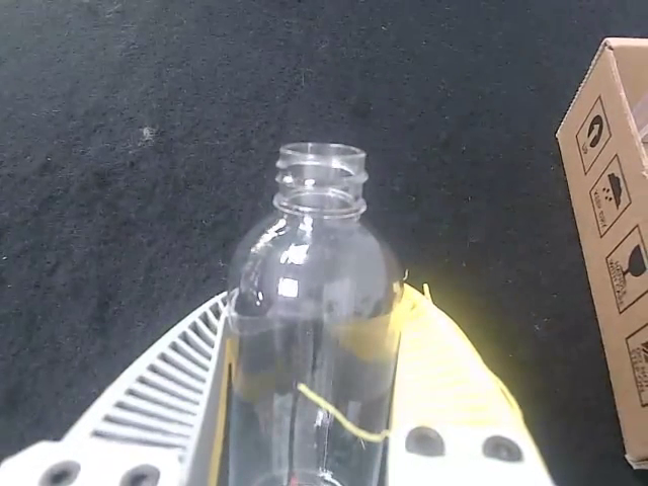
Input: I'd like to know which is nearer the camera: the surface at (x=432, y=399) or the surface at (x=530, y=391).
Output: The surface at (x=432, y=399).
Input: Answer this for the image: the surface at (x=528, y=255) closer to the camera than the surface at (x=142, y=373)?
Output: No.
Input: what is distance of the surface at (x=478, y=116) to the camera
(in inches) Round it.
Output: 10 in.
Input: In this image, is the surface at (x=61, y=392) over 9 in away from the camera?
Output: No.
